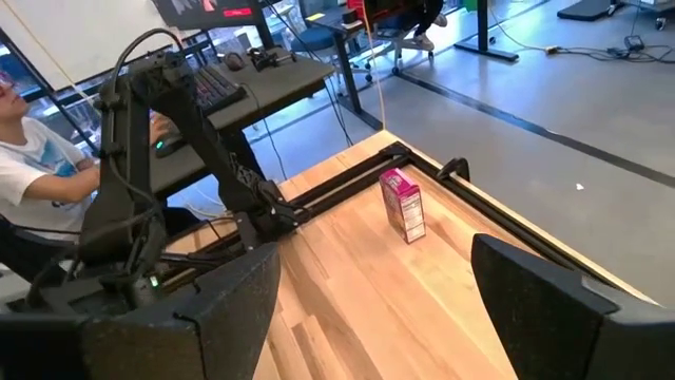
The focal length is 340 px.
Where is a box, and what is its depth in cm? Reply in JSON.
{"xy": [402, 194], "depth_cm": 57.8}
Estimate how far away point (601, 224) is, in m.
1.564
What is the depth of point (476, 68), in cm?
313.6
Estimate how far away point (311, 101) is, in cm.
347.9
